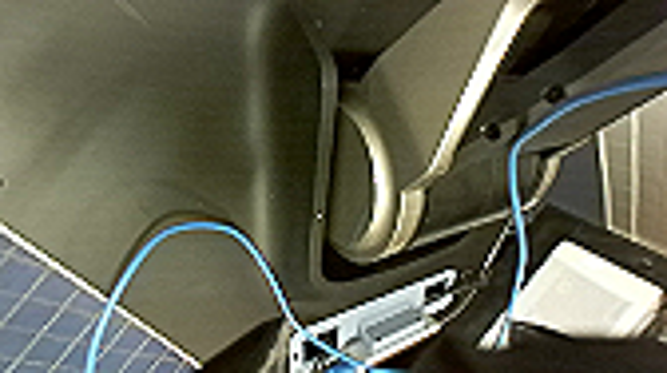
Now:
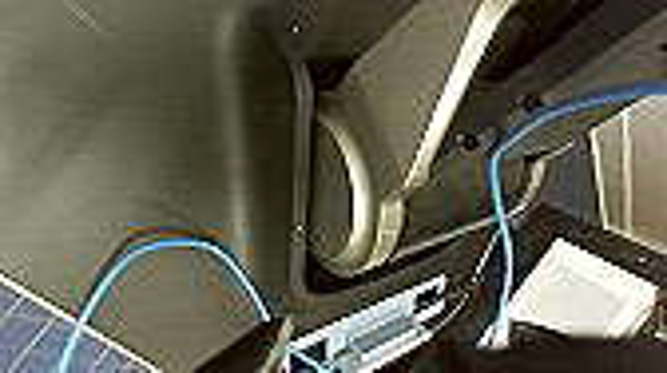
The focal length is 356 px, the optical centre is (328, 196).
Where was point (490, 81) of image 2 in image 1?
[514, 74]
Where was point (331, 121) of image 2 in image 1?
[355, 111]
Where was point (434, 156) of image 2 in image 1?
[458, 144]
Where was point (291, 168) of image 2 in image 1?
[314, 157]
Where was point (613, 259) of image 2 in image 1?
[621, 263]
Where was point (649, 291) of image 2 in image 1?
[653, 295]
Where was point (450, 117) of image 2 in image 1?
[475, 107]
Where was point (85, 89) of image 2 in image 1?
[122, 74]
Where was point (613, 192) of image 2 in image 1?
[620, 196]
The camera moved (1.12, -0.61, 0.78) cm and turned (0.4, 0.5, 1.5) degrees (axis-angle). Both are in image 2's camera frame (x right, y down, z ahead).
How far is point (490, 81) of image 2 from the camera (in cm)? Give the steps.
Match in image 1: (514, 74)
Lens distortion: small
Without the rotation = (514, 74) rotated by (-0.4, -0.5, -1.5) degrees = (506, 73)
Shift in x = 506 - 490 = 16 px
Pixels from centre = 506 - 328 = 178 px
Depth = (focal length * move right - pixels from centre * move ahead) / shift = (356 * 1.12 - 178 * 0.78) / 16 = (398.72 - 138.84) / 16 = 259.88 / 16 = 16.2 cm
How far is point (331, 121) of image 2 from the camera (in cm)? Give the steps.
Match in image 1: (355, 111)
Lens distortion: small
Without the rotation = (355, 111) rotated by (-0.4, -0.5, -1.5) degrees = (350, 113)
Shift in x = 350 - 331 = 19 px
Pixels from centre = 350 - 328 = 22 px
Depth = (focal length * move right - pixels from centre * move ahead) / shift = (356 * 1.12 - 22 * 0.78) / 19 = (398.72 - 17.16) / 19 = 381.56 / 19 = 20.1 cm
